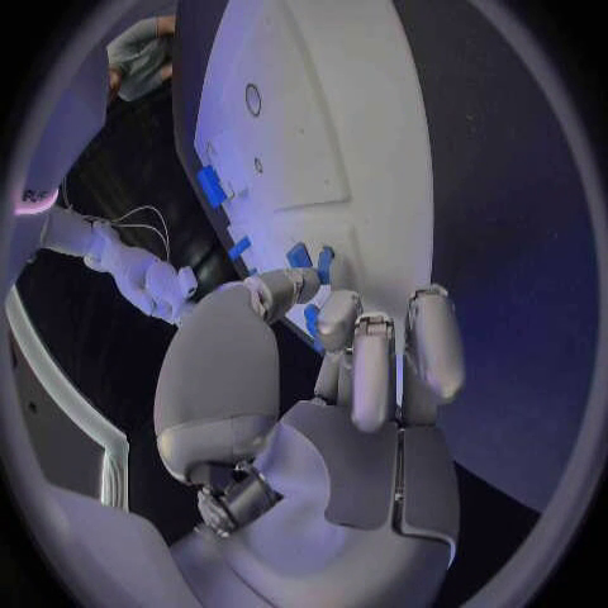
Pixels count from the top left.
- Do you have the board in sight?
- Yes
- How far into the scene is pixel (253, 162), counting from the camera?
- About 14.1 centimetres
